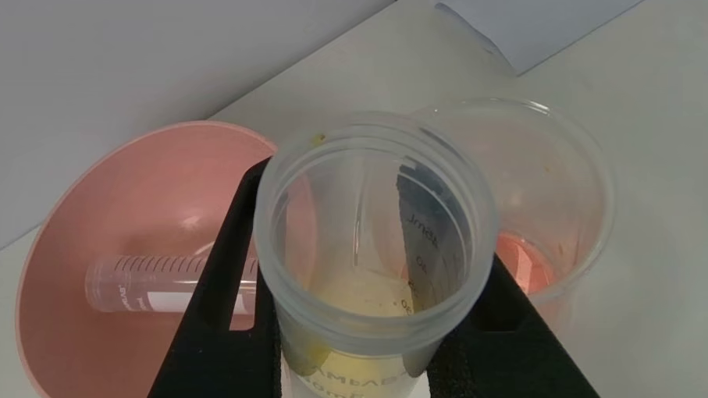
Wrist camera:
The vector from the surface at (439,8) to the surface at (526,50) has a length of 7.2 centimetres.
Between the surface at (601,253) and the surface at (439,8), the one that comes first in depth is the surface at (601,253).
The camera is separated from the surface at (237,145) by 25.2 centimetres.
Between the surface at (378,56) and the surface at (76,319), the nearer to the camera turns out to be the surface at (76,319).
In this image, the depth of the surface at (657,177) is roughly 27.5 centimetres.
